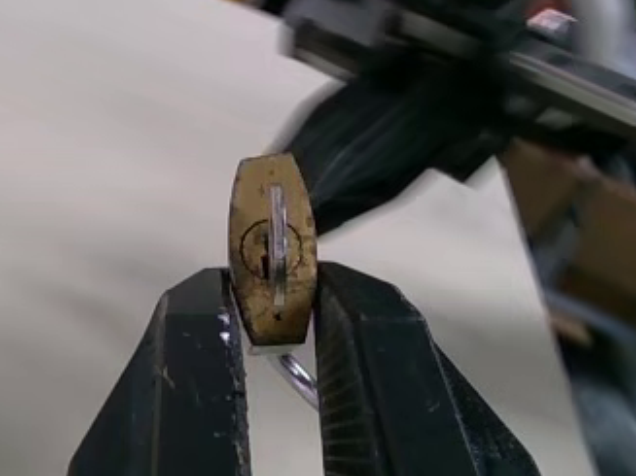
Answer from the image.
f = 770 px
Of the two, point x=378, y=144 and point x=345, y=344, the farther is point x=378, y=144.
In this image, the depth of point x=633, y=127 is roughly 193 mm.
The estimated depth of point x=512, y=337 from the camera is 376 mm.
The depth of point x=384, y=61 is 198 mm.
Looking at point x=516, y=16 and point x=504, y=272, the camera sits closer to point x=516, y=16.
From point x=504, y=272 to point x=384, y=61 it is 259 mm.
